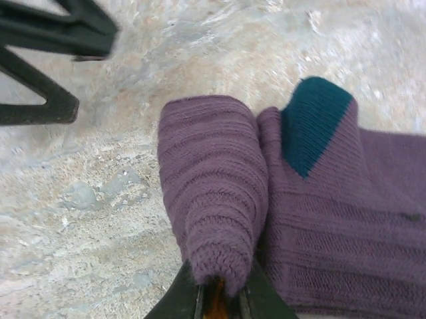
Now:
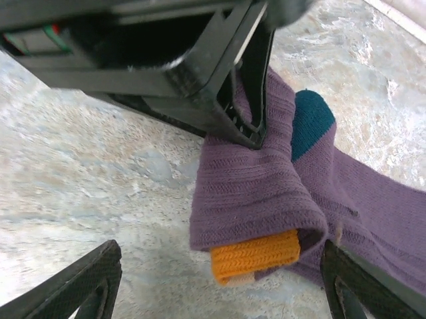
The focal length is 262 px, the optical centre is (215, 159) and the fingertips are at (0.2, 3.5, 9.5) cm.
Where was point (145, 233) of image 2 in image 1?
[76, 262]
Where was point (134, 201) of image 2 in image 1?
[64, 235]
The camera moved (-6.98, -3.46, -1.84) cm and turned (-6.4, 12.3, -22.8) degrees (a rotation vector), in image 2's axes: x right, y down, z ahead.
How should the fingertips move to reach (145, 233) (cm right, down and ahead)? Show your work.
Same point in image 1: (76, 262)
Lens distortion: small
Without the rotation = (76, 262) rotated by (6.4, -12.3, 22.8) degrees = (-30, 163)
Parallax in x = -30 - 145 = -175 px
Pixels from centre = -30 - 215 = -245 px
Depth = (focal length * move right - pixels from centre * move ahead) / parallax = (262 * (-6.98) - (-245) * (-1.84)) / (-175) = (-1828.76 - 450.8) / (-175) = -2279.56 / (-175) = 13.0 cm
Right of the camera = (x - centre x) * depth / focal length = (145 - 215) * 13.0 / 262 = -3.5 cm
Down from the camera = (y - centre y) * depth / focal length = (233 - 159) * 13.0 / 262 = 3.7 cm
From the fingertips = (right, down, depth) - fingertips = (-3.5, 3.7, 13.0) - (0.2, 3.5, 9.5) = (-3.7, 0.2, 3.5) cm
If I closed now, would that point be between the fingertips? no
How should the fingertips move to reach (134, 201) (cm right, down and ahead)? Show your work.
Same point in image 1: (64, 235)
Lens distortion: small
Without the rotation = (64, 235) rotated by (6.4, -12.3, 22.8) degrees = (-35, 129)
Parallax in x = -35 - 134 = -169 px
Pixels from centre = -35 - 215 = -250 px
Depth = (focal length * move right - pixels from centre * move ahead) / parallax = (262 * (-6.98) - (-250) * (-1.84)) / (-169) = (-1828.76 - 460) / (-169) = -2288.76 / (-169) = 13.5 cm
Right of the camera = (x - centre x) * depth / focal length = (134 - 215) * 13.5 / 262 = -4.2 cm
Down from the camera = (y - centre y) * depth / focal length = (201 - 159) * 13.5 / 262 = 2.2 cm
From the fingertips = (right, down, depth) - fingertips = (-4.2, 2.2, 13.5) - (0.2, 3.5, 9.5) = (-4.4, -1.3, 4.0) cm
If I closed now, would that point be between the fingertips? no
